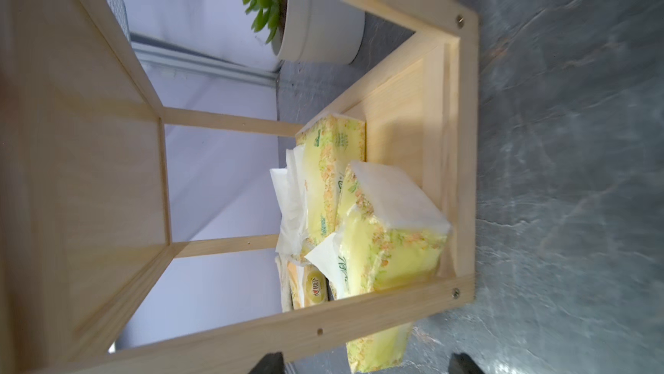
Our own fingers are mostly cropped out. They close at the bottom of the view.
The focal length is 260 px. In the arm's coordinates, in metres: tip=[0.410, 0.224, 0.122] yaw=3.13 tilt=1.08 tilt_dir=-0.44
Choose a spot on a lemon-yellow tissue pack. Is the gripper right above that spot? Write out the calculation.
Lemon-yellow tissue pack: at (382, 250)
Going straight down, the gripper lands at: (528, 309)
Offset right in the image ≈ -0.037 m
Offset up in the image ≈ 0.034 m
Image right, in the arm's axes = (cos(yaw), sin(yaw)) = (cos(3.13), sin(3.13)) = (-1.000, 0.012)
Image up, in the arm's axes = (-sin(yaw), cos(yaw)) = (-0.012, -1.000)
Move = offset right × image right + offset up × image up = -0.037 × (-1.000, 0.012) + 0.034 × (-0.012, -1.000) = (0.037, -0.034) m
Goal = tip + move = (0.410, 0.224) + (0.037, -0.034) = (0.447, 0.190) m
Length of the move = √(0.037² + (-0.034)²) = 0.050 m
Lined up (within 0.02 m)? 0.050 ≥ 0.02, so no
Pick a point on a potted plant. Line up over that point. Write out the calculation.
Potted plant: at (316, 29)
Going straight down, the gripper lands at: (528, 309)
Offset right in the image ≈ -0.170 m
Offset up in the image ≈ 0.209 m
Image right, in the arm's axes = (cos(yaw), sin(yaw)) = (cos(3.13), sin(3.13)) = (-1.000, 0.012)
Image up, in the arm's axes = (-sin(yaw), cos(yaw)) = (-0.012, -1.000)
Move = offset right × image right + offset up × image up = -0.170 × (-1.000, 0.012) + 0.209 × (-0.012, -1.000) = (0.167, -0.211) m
Goal = tip + move = (0.410, 0.224) + (0.167, -0.211) = (0.577, 0.013) m
Length of the move = √(0.167² + (-0.211)²) = 0.269 m
Lined up to begin with (within 0.02 m)? 0.269 ≥ 0.02, so no
